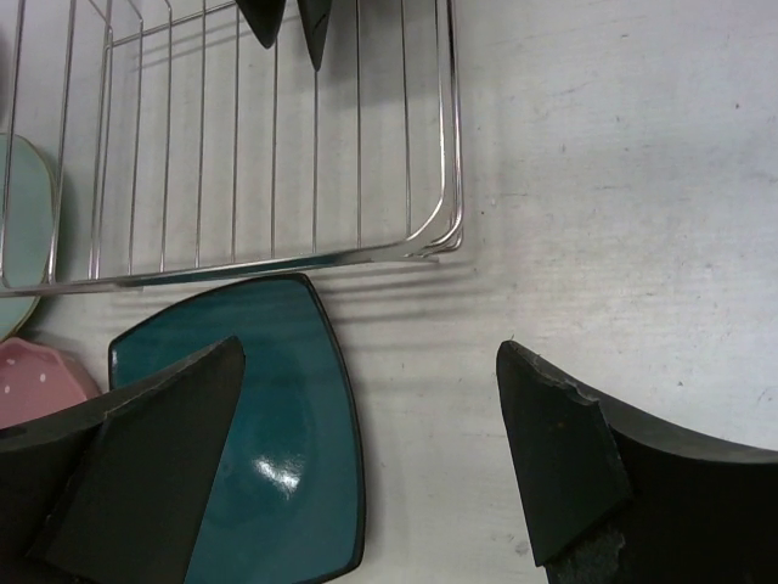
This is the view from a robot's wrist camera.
For alignment with the teal square plate at pixel [285, 511], what lateral step should the arm take, in meters? Leave out the unit. Positive means left.
=> 0.055
I need to center on the white teal-rimmed plate at pixel [30, 213]. Shift left or right?
=> left
Forward gap along the gripper's pointing direction between gripper tips and the white teal-rimmed plate at pixel [30, 213], in meters? Leave out the unit.
=> 0.235
